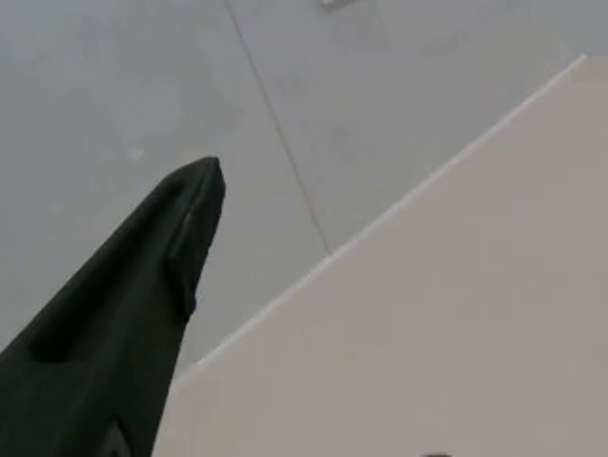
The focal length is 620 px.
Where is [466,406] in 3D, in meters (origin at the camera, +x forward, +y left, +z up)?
(0.516, -0.138, -0.152)

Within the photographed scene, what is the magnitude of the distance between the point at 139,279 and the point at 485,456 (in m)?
0.436

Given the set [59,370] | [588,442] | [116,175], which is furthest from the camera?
[116,175]

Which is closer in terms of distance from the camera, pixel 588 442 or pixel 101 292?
pixel 101 292

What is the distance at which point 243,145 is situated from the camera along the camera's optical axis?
2.285ft

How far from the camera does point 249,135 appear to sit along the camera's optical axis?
69.8 cm

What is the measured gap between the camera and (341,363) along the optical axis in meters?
0.626

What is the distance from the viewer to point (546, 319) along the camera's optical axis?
1.864ft

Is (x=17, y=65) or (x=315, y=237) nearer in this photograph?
(x=17, y=65)

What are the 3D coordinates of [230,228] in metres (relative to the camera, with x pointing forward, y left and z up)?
(0.697, 0.077, 0.000)

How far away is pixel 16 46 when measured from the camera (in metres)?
0.551

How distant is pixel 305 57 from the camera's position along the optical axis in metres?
0.731

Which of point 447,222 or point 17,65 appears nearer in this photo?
point 17,65

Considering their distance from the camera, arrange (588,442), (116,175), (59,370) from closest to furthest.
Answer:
(59,370)
(588,442)
(116,175)

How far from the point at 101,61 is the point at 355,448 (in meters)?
0.407

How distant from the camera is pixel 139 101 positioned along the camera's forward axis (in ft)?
2.034

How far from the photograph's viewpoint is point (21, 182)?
56.9cm

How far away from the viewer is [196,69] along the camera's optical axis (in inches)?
25.61

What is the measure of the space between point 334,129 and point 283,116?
3.06 inches

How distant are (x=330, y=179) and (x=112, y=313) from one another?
69.1 cm

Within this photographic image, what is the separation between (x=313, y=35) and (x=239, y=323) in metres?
0.343

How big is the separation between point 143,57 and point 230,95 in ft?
0.320

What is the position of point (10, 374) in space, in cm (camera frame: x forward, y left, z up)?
(8.4, 3.5, -1.8)
